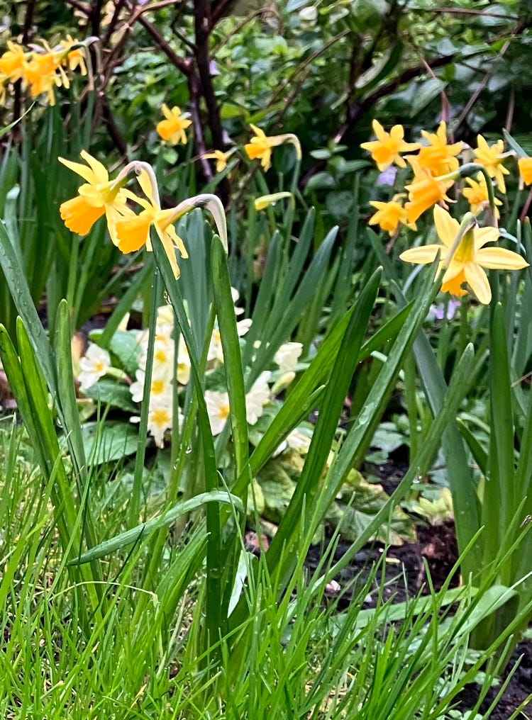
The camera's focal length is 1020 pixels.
distance camera to the long strap-shaped leaf seen at (x=207, y=449): 0.452 meters.
additional distance the spot at (x=164, y=411) beyond the spot at (x=501, y=414): 0.182 meters.
camera-to-flower cluster seen at (x=181, y=375) distance: 0.720 meters.
measured distance the flower cluster seen at (x=181, y=375) to the long strap-shaped leaf seen at (x=207, y=449): 0.271 meters.
the spot at (x=269, y=487) depth (from camera): 0.708 meters.
